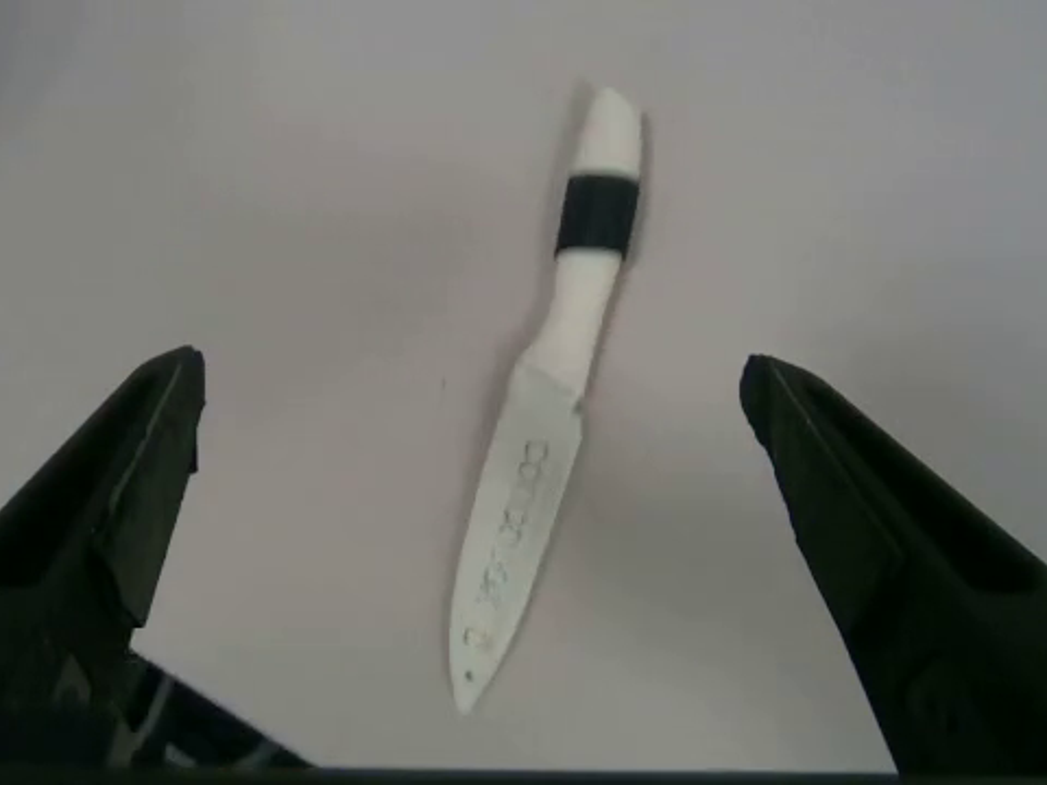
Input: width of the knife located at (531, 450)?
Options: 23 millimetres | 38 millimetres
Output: 23 millimetres
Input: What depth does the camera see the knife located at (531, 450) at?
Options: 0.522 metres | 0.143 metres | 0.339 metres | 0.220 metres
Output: 0.220 metres
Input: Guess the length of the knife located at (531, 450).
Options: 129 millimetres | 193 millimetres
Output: 193 millimetres
